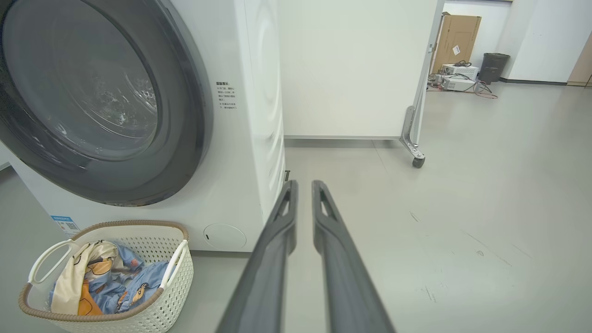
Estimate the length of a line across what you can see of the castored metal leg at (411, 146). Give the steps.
Physical size ~ 24.6 cm
Edges: (405, 114), (415, 167)
Apparent size = sqrt((415 - 405)**2 + (167 - 114)**2) = 54 px
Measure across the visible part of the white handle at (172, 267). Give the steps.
Physical size ~ 10.1 cm
Edges: (162, 288), (186, 240)
Apparent size = sqrt((186 - 162)**2 + (288 - 240)**2) = 54 px
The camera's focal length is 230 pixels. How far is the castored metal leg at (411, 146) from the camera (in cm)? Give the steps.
Distance = focal length * physical size / apparent size = 230 * 24.6 / 54 = 104.8 cm
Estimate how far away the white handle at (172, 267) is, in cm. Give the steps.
Distance = focal length * physical size / apparent size = 230 * 10.1 / 54 = 43.0 cm
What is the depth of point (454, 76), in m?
2.097
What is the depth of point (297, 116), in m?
1.020
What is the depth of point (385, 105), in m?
0.981
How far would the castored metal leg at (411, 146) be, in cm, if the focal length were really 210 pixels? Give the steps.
Distance = focal length * physical size / apparent size = 210 * 24.6 / 54 = 95.7 cm
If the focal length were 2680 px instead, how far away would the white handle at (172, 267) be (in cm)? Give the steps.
Distance = focal length * physical size / apparent size = 2680 * 10.1 / 54 = 501.3 cm
